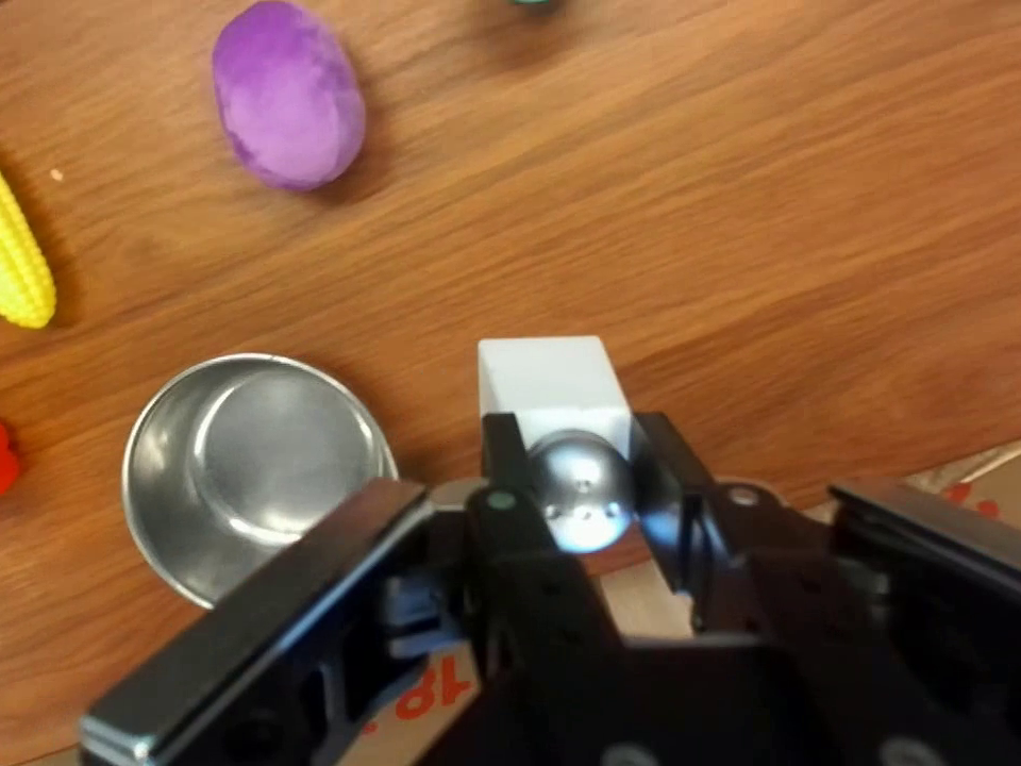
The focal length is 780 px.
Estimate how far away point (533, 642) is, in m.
0.091
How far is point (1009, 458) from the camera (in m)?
0.370
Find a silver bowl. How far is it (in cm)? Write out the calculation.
Location: (255, 445)
Edge pixels: (132, 534), (344, 386)
Span in the image = √((344 − 132)² + (534 − 386)²) = 259 px
True span ≈ 11.6 cm
Distance = focal length × true span ÷ span in the image = 780 × 11.6 ÷ 259 = 34.9 cm
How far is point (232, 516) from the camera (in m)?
0.391
